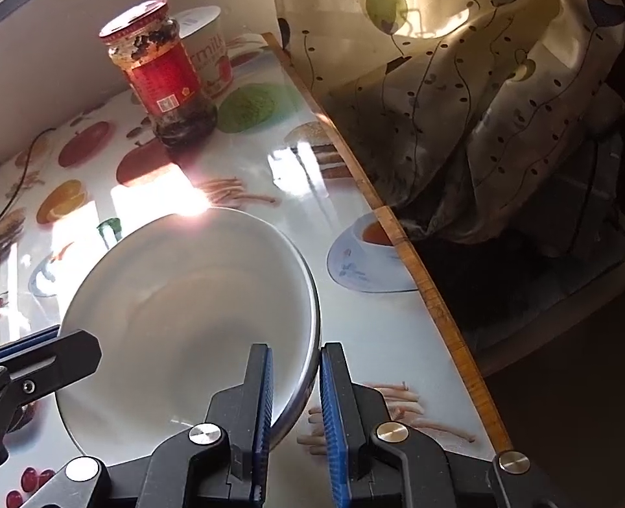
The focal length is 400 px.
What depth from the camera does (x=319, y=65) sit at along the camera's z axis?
44.1cm

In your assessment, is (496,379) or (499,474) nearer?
(499,474)

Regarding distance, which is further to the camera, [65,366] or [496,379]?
[496,379]

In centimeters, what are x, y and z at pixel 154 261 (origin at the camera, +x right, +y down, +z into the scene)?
(-6.9, 0.3, 16.5)

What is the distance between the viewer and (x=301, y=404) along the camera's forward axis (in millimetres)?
112

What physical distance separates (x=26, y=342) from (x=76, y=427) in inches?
1.73

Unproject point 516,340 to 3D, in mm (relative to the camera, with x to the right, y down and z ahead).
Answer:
(293, 123, 509)

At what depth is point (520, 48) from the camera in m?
0.352

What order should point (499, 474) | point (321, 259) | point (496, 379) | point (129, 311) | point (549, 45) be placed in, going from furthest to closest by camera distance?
point (496, 379) → point (549, 45) → point (321, 259) → point (129, 311) → point (499, 474)

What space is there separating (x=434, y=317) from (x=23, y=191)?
1.634ft

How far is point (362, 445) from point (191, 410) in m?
0.094

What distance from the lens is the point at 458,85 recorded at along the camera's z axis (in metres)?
0.379

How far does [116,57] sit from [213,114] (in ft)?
0.363

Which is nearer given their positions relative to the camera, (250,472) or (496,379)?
(250,472)

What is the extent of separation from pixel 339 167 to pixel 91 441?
23.8 cm

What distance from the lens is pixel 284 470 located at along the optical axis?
17.3cm

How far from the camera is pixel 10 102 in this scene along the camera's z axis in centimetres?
44.8

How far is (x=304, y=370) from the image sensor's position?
0.375 ft

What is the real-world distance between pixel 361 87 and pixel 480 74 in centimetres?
14.3

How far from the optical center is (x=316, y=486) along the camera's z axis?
6.52 inches

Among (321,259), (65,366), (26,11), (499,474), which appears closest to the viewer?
(499,474)

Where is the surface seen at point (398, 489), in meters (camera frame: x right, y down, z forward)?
(0.018, 0.046, 0.068)

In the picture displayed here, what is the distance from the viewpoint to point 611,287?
519mm
